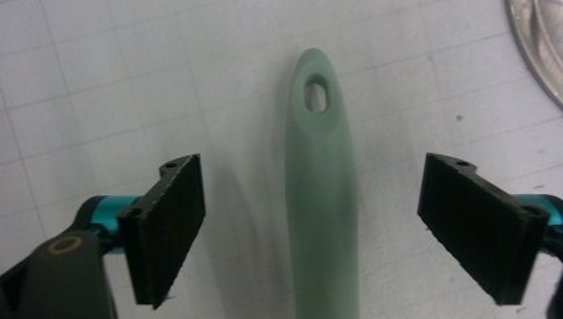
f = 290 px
The z-distance from the camera to the point at <481, 100> is 11.6 centimetres.
The direct distance between the point at <59, 110> and the pale green handle at <319, 152> works out to 10.0 centimetres.
The vector from the point at <481, 100> to the point at <97, 72> has a length of 15.1 centimetres.
The depth of the pale green handle at <319, 152> is 10.0 centimetres.
The point at <343, 77> sits 11.2 centimetres from the camera.
The distance from the camera to the point at <211, 208> is 11.3 centimetres.
Taking depth into account, the point at <469, 156> and the point at <343, 77> are 6.1 centimetres apart.
The Euclidean distance from the point at <250, 85> to the point at <211, 208> measures 5.0 centimetres.
